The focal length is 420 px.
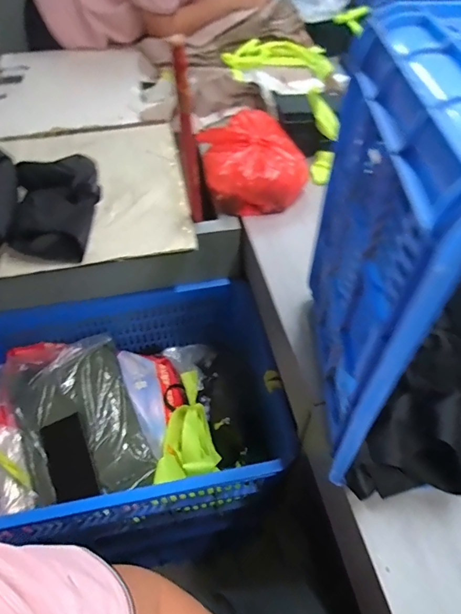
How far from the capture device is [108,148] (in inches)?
38.23

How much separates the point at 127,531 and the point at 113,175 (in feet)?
2.357

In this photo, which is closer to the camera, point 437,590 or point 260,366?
point 437,590

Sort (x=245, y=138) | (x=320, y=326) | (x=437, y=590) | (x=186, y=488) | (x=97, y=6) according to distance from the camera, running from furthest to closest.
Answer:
(x=97, y=6) → (x=245, y=138) → (x=186, y=488) → (x=320, y=326) → (x=437, y=590)

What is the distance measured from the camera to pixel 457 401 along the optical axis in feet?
1.435

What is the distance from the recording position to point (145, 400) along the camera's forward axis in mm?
900

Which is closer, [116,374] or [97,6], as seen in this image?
[116,374]

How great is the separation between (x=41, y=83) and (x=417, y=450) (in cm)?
131.5

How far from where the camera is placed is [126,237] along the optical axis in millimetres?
755

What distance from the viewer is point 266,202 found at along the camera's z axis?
31.59 inches

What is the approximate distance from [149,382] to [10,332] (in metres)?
0.298

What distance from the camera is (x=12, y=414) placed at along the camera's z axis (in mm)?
836

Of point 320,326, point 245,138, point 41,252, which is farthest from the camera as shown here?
point 245,138

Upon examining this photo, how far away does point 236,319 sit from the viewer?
912 mm

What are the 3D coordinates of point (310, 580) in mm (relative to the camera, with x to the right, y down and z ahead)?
(183, 629, 961)

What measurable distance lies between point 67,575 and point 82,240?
57.9cm

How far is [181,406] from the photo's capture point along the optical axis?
2.909 ft

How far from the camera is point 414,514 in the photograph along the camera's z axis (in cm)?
47.6

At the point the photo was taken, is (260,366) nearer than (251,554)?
Yes

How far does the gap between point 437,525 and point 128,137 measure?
949mm

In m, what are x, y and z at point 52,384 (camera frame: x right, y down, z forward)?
(-0.352, 0.153, 0.825)

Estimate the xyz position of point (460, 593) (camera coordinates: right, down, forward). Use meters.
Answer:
(0.239, 0.298, 0.434)

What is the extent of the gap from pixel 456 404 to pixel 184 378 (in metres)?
0.612
